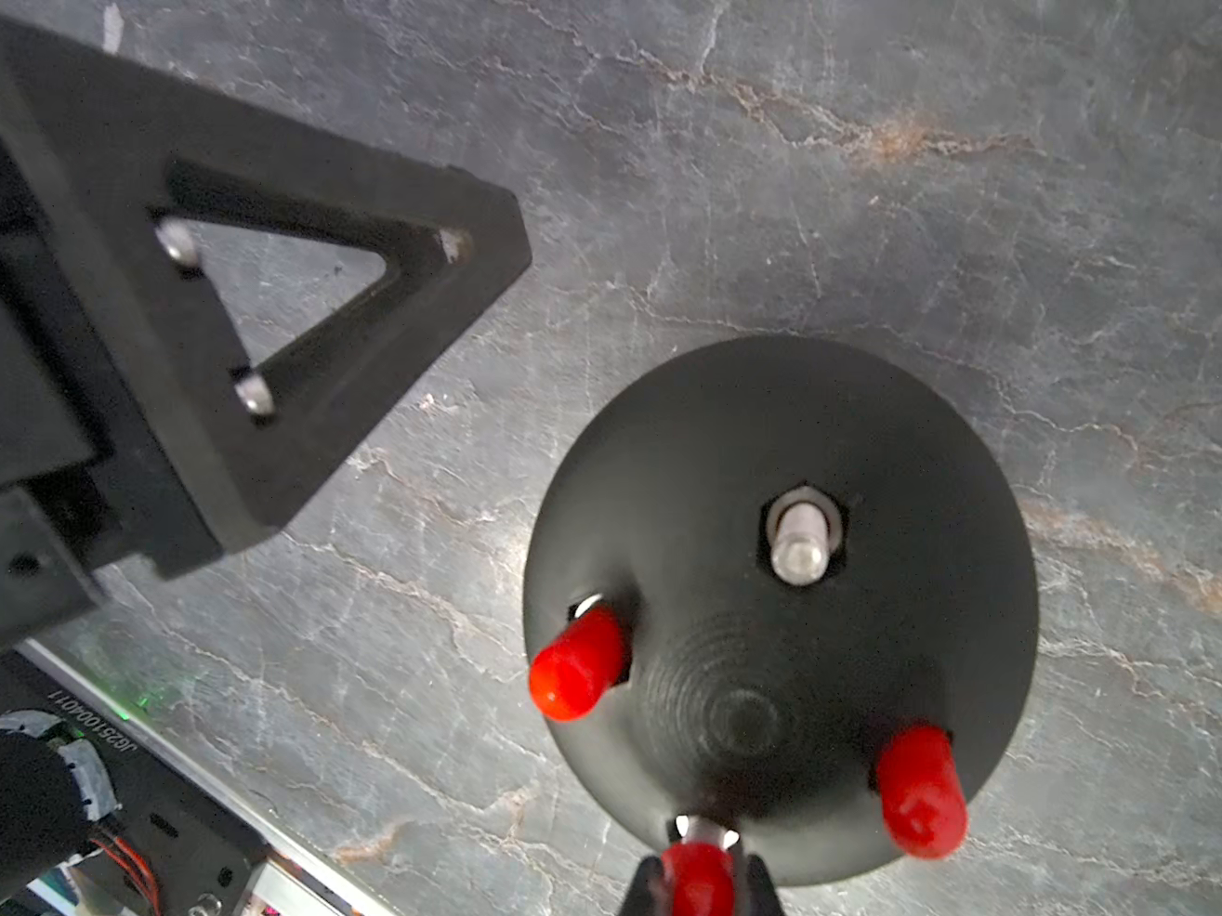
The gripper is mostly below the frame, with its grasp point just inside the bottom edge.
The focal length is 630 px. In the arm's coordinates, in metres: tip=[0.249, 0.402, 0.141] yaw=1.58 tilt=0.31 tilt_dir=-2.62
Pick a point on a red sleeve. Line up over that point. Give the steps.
Red sleeve: pixel (700, 907)
Spot straight below the gripper: (696, 899)
Offset right in the picture ≈ 0.001 m
Offset up in the picture ≈ 0.004 m
Picture right, in the arm's axes = (cos(yaw), sin(yaw)) = (cos(1.58), sin(1.58)) = (-0.009, 1.000)
Picture up, in the arm's axes = (-sin(yaw), cos(yaw)) = (-1.000, -0.009)
Move = offset right × picture right + offset up × picture up = 0.001 × (-0.009, 1.000) + 0.004 × (-1.000, -0.009) = (-0.004, 0.001) m
Target = tip + move = (0.249, 0.402) + (-0.004, 0.001) = (0.245, 0.403) m
Length of the move = √((-0.004)² + 0.001²) = 0.004 m
Lined up before the move (within 0.02 m)? 0.004 < 0.02, so yes
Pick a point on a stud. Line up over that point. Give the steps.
Stud: pixel (700, 826)
Spot straight below the gripper: (696, 899)
Offset right in the picture ≈ -0.001 m
Offset up in the picture ≈ 0.005 m
Picture right, in the arm's axes = (cos(yaw), sin(yaw)) = (cos(1.58), sin(1.58)) = (-0.009, 1.000)
Picture up, in the arm's axes = (-sin(yaw), cos(yaw)) = (-1.000, -0.009)
Move = offset right × picture right + offset up × picture up = -0.001 × (-0.009, 1.000) + 0.005 × (-1.000, -0.009) = (-0.005, -0.001) m
Target = tip + move = (0.249, 0.402) + (-0.005, -0.001) = (0.244, 0.401) m
Length of the move = √((-0.005)² + (-0.001)²) = 0.005 m
Lined up before the move (within 0.02 m)? 0.005 < 0.02, so yes
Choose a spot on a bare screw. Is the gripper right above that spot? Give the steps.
Bare screw: pixel (800, 541)
Spot straight below the gripper: (696, 899)
Offset right in the picture ≈ 0.014 m
Offset up in the picture ≈ 0.050 m
Picture right, in the arm's axes = (cos(yaw), sin(yaw)) = (cos(1.58), sin(1.58)) = (-0.009, 1.000)
Picture up, in the arm's axes = (-sin(yaw), cos(yaw)) = (-1.000, -0.009)
Move = offset right × picture right + offset up × picture up = 0.014 × (-0.009, 1.000) + 0.050 × (-1.000, -0.009) = (-0.050, 0.014) m
Target = tip + move = (0.249, 0.402) + (-0.050, 0.014) = (0.199, 0.416) m
Length of the move = √((-0.050)² + 0.014²) = 0.052 m
Lined up (within 0.02 m)? 0.052 ≥ 0.02, so no
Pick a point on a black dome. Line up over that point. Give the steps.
Black dome: pixel (809, 655)
Spot straight below the gripper: (696, 899)
Offset right in the picture ≈ 0.016 m
Offset up in the picture ≈ 0.032 m
Picture right, in the arm's axes = (cos(yaw), sin(yaw)) = (cos(1.58), sin(1.58)) = (-0.009, 1.000)
Picture up, in the arm's axes = (-sin(yaw), cos(yaw)) = (-1.000, -0.009)
Move = offset right × picture right + offset up × picture up = 0.016 × (-0.009, 1.000) + 0.032 × (-1.000, -0.009) = (-0.032, 0.016) m
Target = tip + move = (0.249, 0.402) + (-0.032, 0.016) = (0.217, 0.418) m
Length of the move = √((-0.032)² + 0.016²) = 0.036 m
Lined up before the move (within 0.02 m)? 0.036 ≥ 0.02, so no
